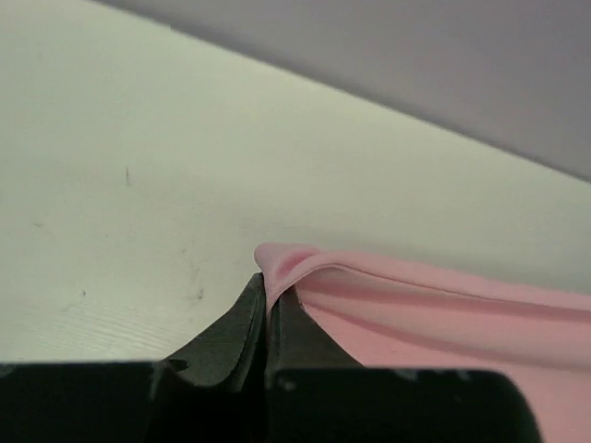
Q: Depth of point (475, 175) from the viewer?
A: Around 53 cm.
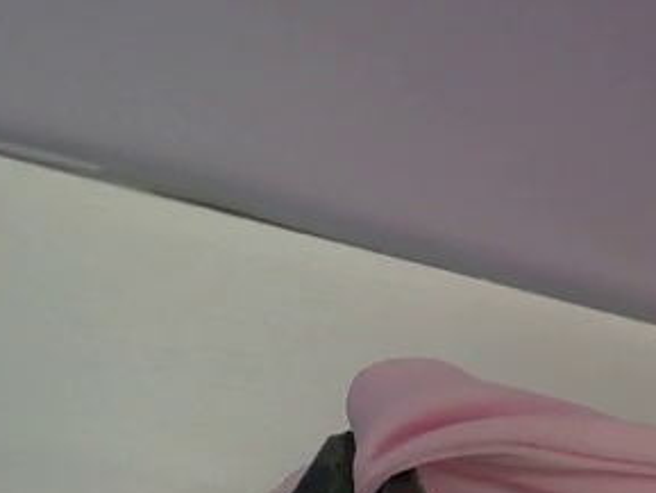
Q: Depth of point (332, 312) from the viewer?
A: Around 44 cm.
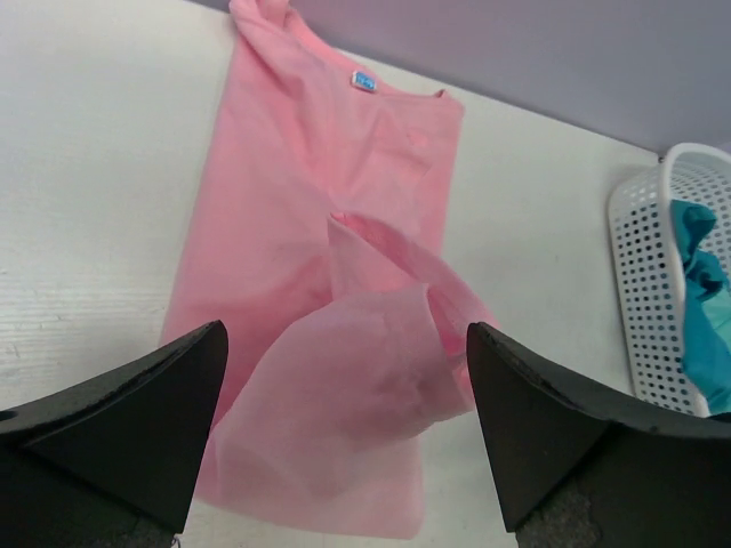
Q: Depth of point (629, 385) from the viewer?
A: Around 56 cm.
